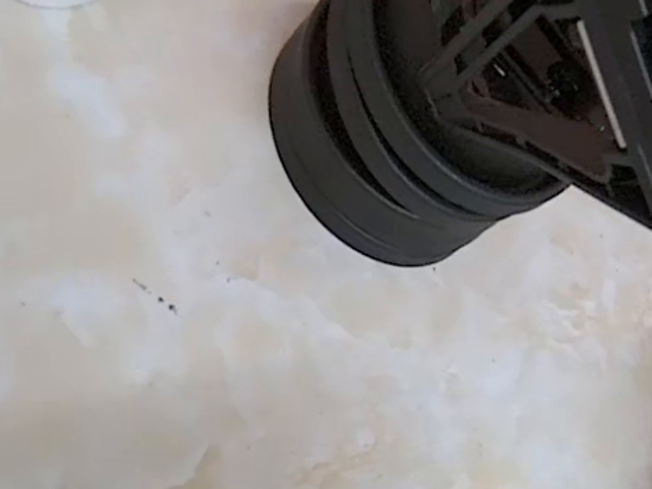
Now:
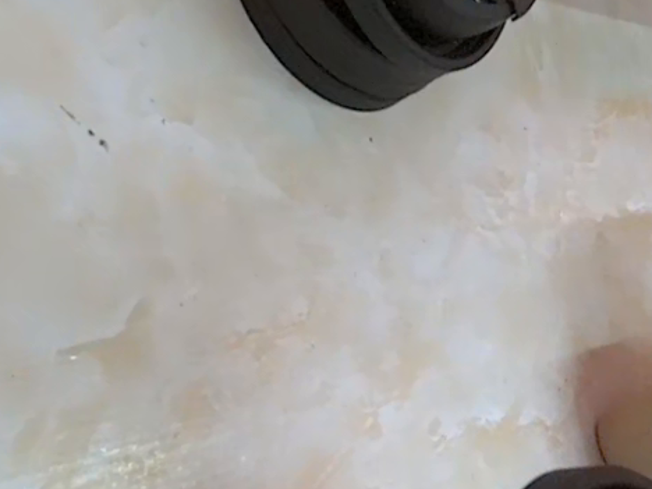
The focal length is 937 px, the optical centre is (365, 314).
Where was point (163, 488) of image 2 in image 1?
out of view
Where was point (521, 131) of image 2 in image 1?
[596, 240]
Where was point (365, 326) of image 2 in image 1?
[434, 451]
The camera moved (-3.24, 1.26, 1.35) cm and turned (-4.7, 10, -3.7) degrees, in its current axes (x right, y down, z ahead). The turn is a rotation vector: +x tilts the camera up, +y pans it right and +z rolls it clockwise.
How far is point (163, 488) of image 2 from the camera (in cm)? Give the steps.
In image 1: out of view, so can't triangulate
Estimated depth ≈ 22.9 cm
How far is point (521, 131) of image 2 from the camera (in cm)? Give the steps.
In image 1: (596, 240)
Lens distortion: small, but non-square pixels can throw off triangulation
Estimated depth ≈ 36.9 cm
